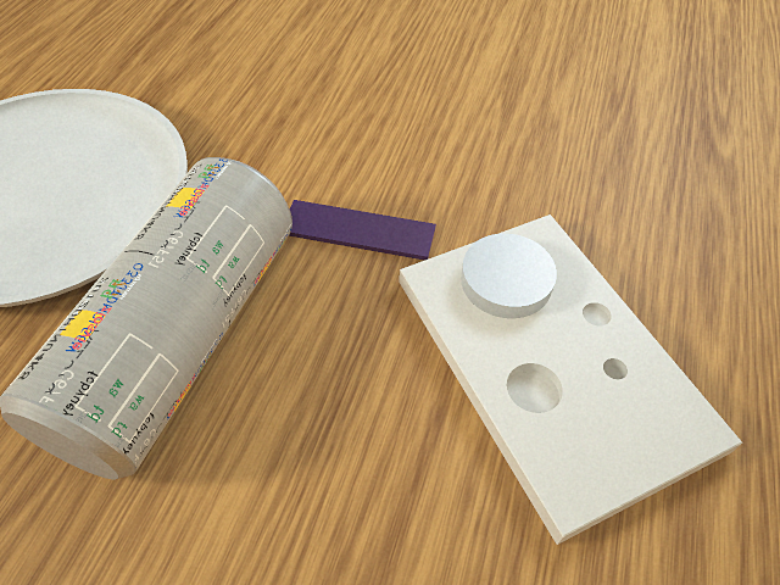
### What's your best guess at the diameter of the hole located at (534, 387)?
0.9 in.

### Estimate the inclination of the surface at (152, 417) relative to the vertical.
8 deg.

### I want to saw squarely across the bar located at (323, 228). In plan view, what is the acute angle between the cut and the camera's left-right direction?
78 deg.

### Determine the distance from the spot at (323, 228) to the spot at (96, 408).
5.7 in.

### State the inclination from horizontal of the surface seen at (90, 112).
21 deg.

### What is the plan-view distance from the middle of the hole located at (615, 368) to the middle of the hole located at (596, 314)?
1.1 in.

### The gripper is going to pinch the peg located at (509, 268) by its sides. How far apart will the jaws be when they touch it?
1.6 in.

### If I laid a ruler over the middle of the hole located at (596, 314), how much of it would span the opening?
0.5 in.

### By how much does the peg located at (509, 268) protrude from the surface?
0.4 in.

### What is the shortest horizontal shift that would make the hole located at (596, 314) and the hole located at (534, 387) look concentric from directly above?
1.9 in.

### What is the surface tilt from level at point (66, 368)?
1 deg.

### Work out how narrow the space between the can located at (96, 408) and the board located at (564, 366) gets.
2.1 in.

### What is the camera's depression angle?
54 deg.

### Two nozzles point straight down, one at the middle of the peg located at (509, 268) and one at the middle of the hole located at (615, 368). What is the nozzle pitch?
2.4 in.

